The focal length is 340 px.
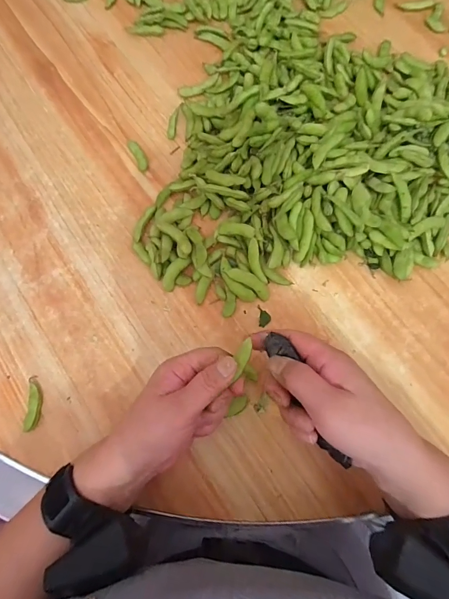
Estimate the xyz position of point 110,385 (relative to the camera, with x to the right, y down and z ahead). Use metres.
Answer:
(-0.119, 0.089, 0.350)

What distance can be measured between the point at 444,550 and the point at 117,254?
15.25 inches

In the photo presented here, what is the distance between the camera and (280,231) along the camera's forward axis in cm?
37.2

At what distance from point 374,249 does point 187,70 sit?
0.352 meters

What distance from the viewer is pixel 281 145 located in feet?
1.240

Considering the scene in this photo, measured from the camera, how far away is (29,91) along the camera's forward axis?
1.533 feet

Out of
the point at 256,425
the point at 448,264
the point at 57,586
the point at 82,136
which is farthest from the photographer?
the point at 82,136

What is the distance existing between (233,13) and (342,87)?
0.202 metres

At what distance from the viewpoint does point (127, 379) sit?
0.349 metres

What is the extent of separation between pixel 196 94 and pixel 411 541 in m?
0.511

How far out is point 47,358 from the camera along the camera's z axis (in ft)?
1.179

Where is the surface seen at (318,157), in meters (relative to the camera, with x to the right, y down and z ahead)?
(0.102, -0.154, 0.366)

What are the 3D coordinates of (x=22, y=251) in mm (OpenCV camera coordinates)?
(-238, -56, 397)

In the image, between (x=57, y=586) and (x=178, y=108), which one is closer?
(x=57, y=586)

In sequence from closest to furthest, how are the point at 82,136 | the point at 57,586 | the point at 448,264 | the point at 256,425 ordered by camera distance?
the point at 57,586
the point at 256,425
the point at 448,264
the point at 82,136

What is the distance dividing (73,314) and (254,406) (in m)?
0.219

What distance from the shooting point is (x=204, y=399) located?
0.820 feet

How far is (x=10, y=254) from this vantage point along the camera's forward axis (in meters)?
0.395

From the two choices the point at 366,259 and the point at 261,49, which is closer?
the point at 366,259

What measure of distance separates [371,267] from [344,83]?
0.252m

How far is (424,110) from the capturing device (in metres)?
0.365

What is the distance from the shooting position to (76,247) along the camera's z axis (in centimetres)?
39.5

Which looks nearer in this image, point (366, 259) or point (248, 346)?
point (248, 346)
